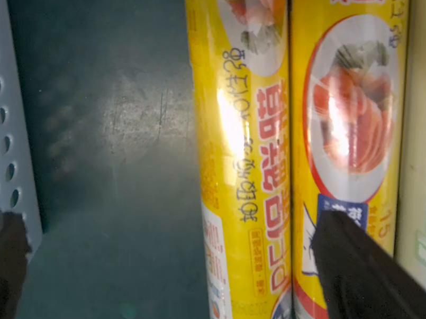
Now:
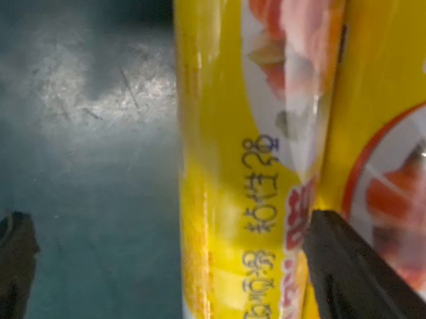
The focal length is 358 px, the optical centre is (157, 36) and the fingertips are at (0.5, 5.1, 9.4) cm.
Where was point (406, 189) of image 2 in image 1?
[334, 88]
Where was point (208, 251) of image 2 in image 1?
[210, 142]
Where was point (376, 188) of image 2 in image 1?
[318, 91]
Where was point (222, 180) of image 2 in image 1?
[214, 85]
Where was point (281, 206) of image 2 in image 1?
[252, 100]
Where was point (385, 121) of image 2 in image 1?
[316, 41]
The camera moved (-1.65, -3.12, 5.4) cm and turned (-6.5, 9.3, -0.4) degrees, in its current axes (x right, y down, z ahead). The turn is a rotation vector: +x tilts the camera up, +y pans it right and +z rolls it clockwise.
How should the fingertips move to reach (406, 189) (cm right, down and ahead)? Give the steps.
Same point in image 1: (334, 88)
Lens distortion: small
Without the rotation = (334, 88) rotated by (6.5, -9.3, 0.4) degrees = (265, 46)
Disparity in y = 46 - 189 = -143 px
Pixels from centre = 46 - 36 = 10 px
Depth = (focal length * move down - pixels from centre * move ahead) / disparity = (358 * (-3.12) - 10 * 5.4) / (-143) = (-1116.96 - 54) / (-143) = -1170.96 / (-143) = 8.2 cm
Right of the camera: about 5.7 cm
Down from the camera: about 3.3 cm
Offset = (right, down, depth) - fingertips = (5.7, 3.3, 8.2) - (0.5, 5.1, 9.4) = (5.2, -1.8, -1.2) cm
Between the fingers? no
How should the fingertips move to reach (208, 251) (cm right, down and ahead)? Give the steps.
Same point in image 1: (210, 142)
Lens distortion: small
Without the rotation = (210, 142) rotated by (6.5, -9.3, 0.4) degrees = (150, 98)
Disparity in y = 98 - 251 = -153 px
Pixels from centre = 98 - 36 = 62 px
Depth = (focal length * move down - pixels from centre * move ahead) / disparity = (358 * (-3.12) - 62 * 5.4) / (-153) = (-1116.96 - 334.8) / (-153) = -1451.76 / (-153) = 9.5 cm
Right of the camera: about 1.4 cm
Down from the camera: about 5.4 cm
Offset = (right, down, depth) - fingertips = (1.4, 5.4, 9.5) - (0.5, 5.1, 9.4) = (0.9, 0.3, 0.1) cm
Between the fingers? yes
